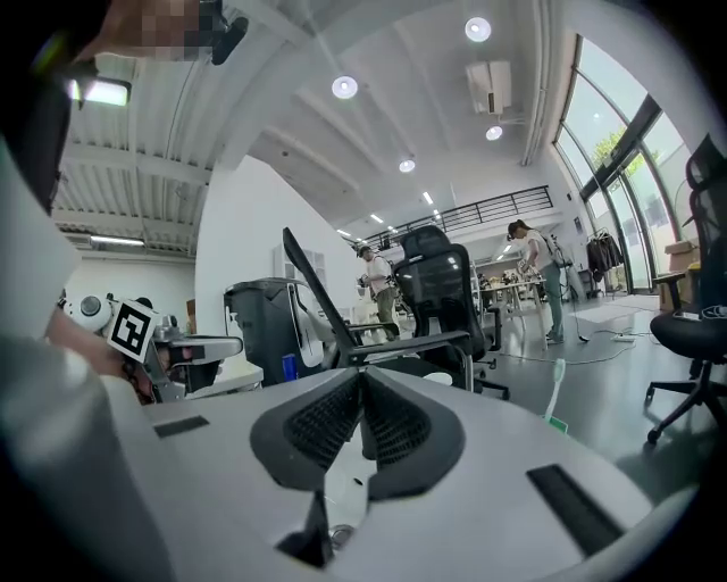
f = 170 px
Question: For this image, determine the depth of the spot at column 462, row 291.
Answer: The range from the camera to the spot at column 462, row 291 is 81.4 cm.

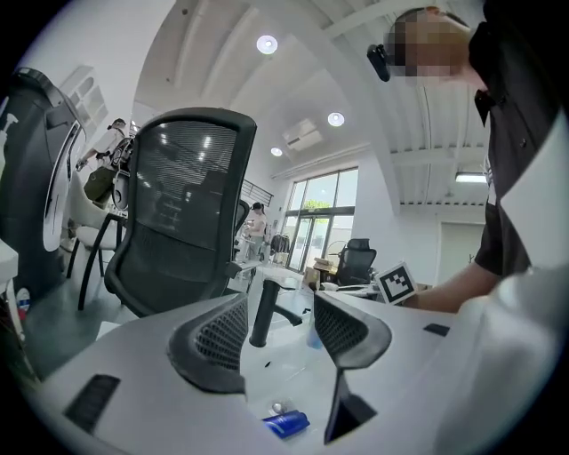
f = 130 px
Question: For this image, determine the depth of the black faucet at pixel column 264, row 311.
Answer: The range from the camera to the black faucet at pixel column 264, row 311 is 28.6 cm.

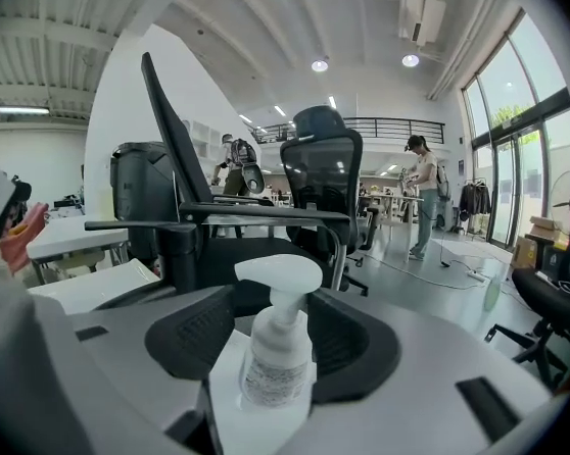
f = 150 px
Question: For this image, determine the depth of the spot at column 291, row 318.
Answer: The range from the camera to the spot at column 291, row 318 is 9.3 cm.

